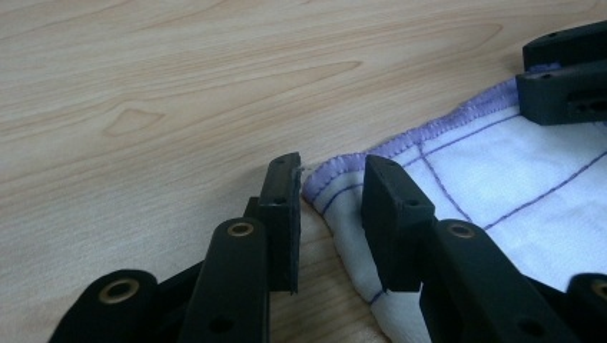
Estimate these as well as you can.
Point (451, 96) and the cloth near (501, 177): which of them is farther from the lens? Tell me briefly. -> Looking at point (451, 96) and the cloth near (501, 177), the one further back is point (451, 96).
